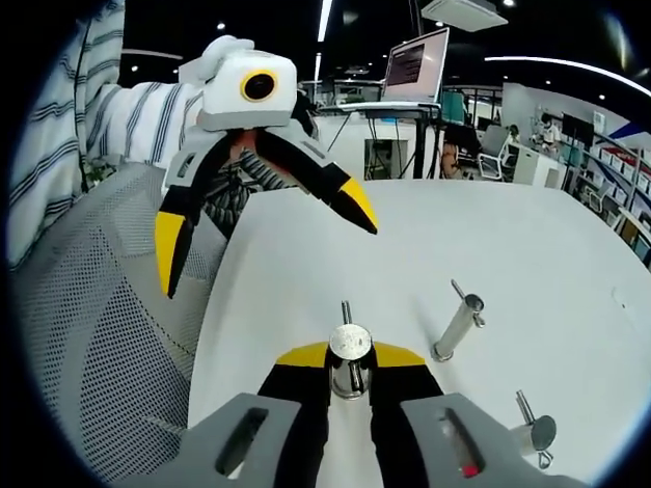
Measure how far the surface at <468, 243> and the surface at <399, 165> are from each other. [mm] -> 2009 millimetres
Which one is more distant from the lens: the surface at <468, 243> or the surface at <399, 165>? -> The surface at <399, 165>
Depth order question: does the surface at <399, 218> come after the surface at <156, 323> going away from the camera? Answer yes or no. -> Yes
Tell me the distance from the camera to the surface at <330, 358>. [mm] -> 101 millimetres
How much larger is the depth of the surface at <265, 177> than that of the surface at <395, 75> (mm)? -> 314 millimetres
